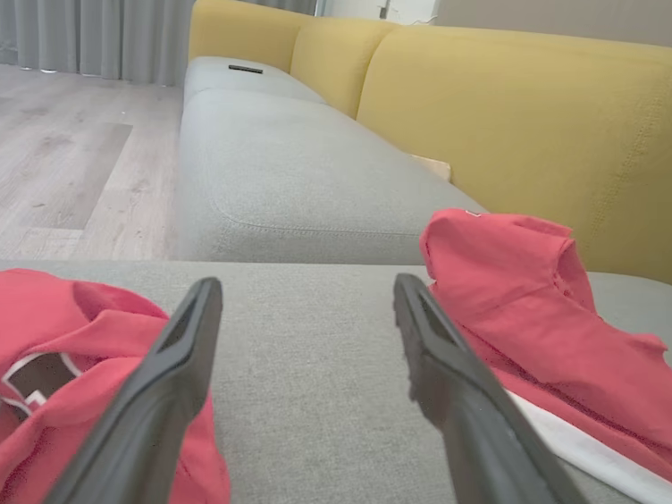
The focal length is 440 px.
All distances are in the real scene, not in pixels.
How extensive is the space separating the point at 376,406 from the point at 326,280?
171mm

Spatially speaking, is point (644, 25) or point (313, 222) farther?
point (644, 25)

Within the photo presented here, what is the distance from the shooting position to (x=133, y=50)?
3171 mm

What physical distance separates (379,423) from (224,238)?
40.4 centimetres

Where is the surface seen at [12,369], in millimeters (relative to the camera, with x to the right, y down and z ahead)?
(-123, 45, 155)

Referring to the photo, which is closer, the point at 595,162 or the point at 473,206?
the point at 595,162

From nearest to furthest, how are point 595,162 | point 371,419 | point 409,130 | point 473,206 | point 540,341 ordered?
point 371,419 < point 540,341 < point 595,162 < point 473,206 < point 409,130

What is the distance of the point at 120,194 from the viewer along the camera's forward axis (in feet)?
4.52

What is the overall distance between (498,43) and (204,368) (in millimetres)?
1115

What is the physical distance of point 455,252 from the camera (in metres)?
0.32

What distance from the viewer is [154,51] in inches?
126.77

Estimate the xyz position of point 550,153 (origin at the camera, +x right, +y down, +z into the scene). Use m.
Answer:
(0.378, -0.175, 0.792)

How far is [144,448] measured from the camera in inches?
2.46

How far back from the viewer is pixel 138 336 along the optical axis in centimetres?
19.3

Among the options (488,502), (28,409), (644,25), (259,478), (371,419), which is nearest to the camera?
(488,502)

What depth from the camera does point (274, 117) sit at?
1084 millimetres

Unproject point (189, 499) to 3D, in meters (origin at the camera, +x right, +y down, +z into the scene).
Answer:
(-0.059, 0.100, 0.171)

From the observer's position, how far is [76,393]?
14.7 cm

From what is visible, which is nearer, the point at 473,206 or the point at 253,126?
the point at 473,206

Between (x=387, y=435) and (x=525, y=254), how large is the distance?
153mm

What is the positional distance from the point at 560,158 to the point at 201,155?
656mm

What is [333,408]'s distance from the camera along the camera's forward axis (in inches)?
10.45

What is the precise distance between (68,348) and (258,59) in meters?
2.79
